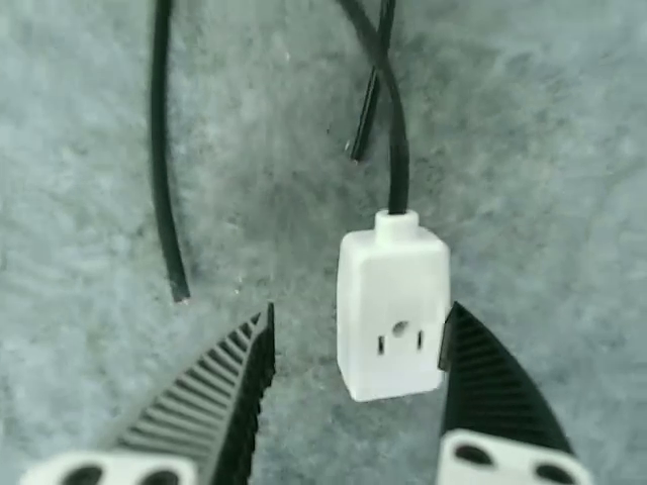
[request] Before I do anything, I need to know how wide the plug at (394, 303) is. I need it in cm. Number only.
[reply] 3.2
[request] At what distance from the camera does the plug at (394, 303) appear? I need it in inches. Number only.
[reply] 4.8
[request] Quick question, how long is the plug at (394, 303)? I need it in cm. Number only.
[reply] 5.2
